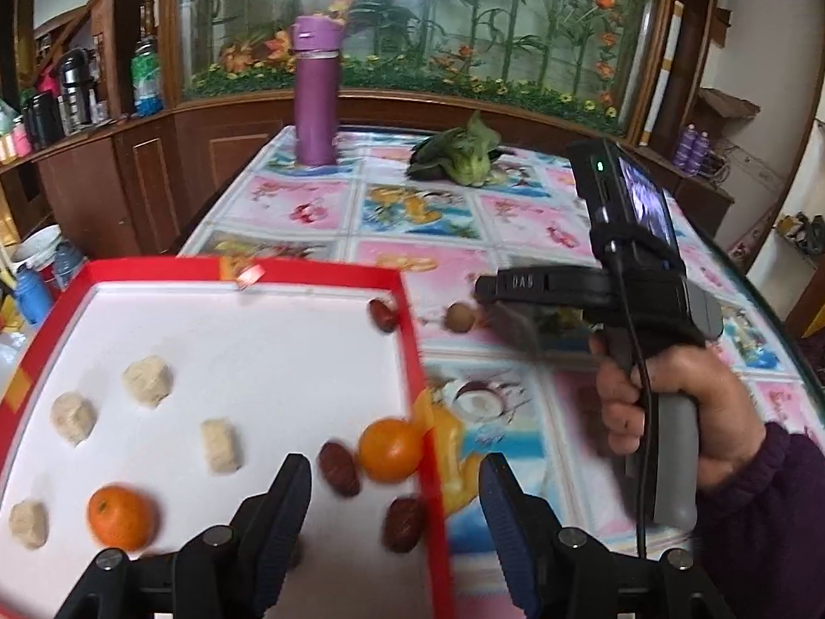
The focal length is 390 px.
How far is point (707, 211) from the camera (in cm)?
118.9
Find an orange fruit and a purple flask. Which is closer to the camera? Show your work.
Orange fruit: at (391, 444), depth ≈ 18.1 cm
Purple flask: at (325, 48), depth ≈ 36.1 cm
Compare the depths: 18.1 < 36.1
Answer: orange fruit
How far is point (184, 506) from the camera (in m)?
0.164
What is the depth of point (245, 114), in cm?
105.2
